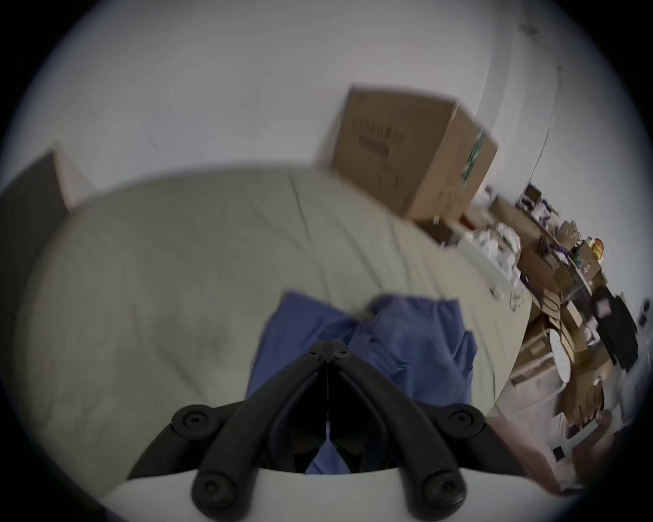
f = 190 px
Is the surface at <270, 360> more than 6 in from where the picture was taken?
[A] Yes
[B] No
[A]

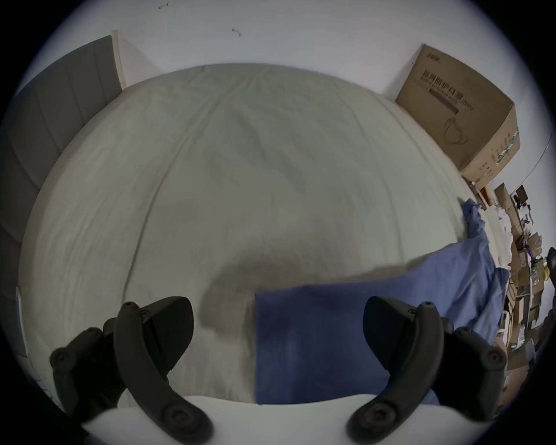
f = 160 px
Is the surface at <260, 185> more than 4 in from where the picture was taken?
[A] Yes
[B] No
[A]

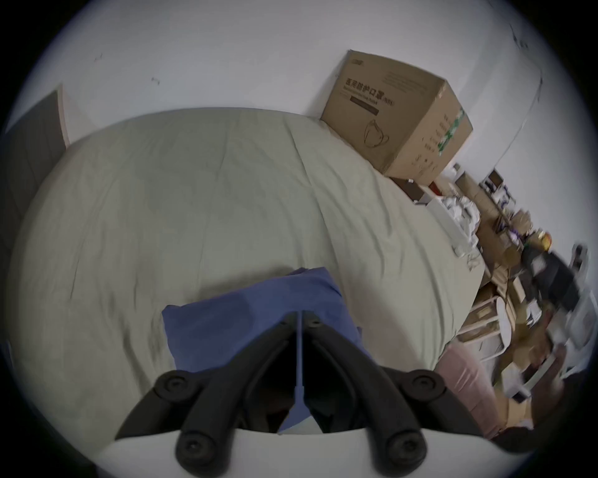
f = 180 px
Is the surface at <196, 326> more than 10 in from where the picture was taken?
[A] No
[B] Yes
[A]

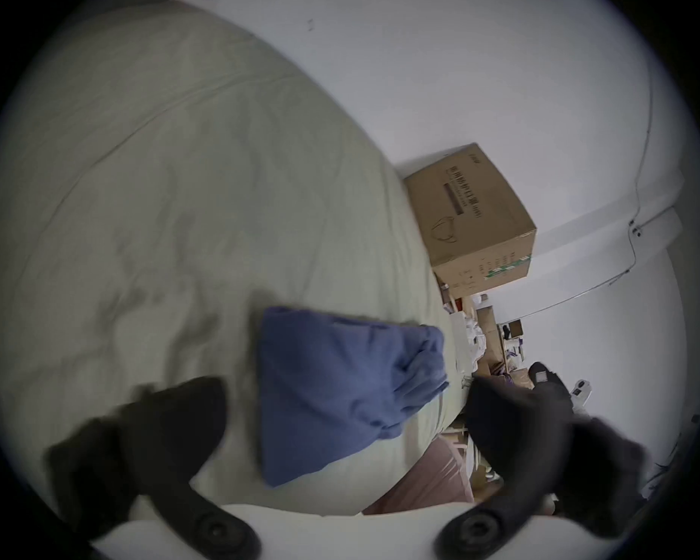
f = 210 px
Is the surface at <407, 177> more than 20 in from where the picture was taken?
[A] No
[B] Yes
[B]

